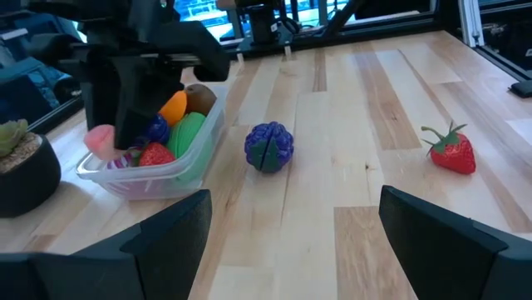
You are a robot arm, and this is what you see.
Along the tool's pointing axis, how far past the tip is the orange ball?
About 19 cm.
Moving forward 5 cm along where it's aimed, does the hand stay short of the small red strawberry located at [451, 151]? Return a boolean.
True
